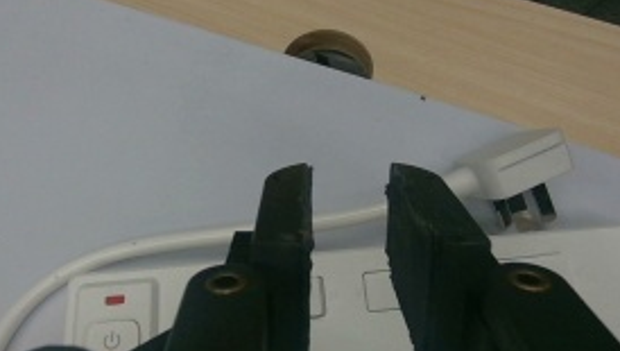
whats closer to the camera the strip @ <593, 279> or the spot at pixel <277, 127> Answer: the strip @ <593, 279>
Tell me which of the spot at pixel <184, 238> and the spot at pixel <532, 123> is more distant from the lens. Answer: the spot at pixel <532, 123>
How far are the spot at pixel <277, 127> and the strip @ <593, 279> from each other? Answer: 14 centimeters
does the spot at pixel <428, 10> sit further than 58 centimeters away from the lens Answer: no
I want to know how far the spot at pixel <121, 250> is from the camera. Answer: 19 centimeters
For this image, determine the depth of the spot at pixel <532, 89>. Answer: 26 centimeters
The spot at pixel <10, 137> is how far from the camera? Answer: 23 centimeters
